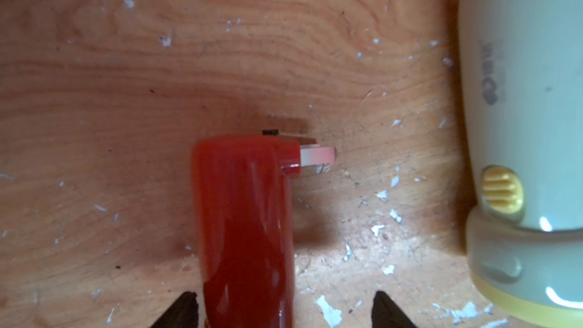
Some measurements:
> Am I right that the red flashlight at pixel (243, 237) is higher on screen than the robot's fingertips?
Yes.
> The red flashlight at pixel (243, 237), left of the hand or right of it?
Left.
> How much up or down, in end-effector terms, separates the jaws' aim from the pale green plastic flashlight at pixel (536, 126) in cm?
Up by 6.2 cm.
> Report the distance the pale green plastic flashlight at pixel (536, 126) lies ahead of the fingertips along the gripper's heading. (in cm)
Approximately 1.8 cm.
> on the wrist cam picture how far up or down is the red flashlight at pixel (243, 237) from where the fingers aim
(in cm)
Up by 3.4 cm.
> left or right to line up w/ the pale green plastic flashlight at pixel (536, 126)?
Right.
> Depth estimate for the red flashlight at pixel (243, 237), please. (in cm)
Approximately 7.7 cm.
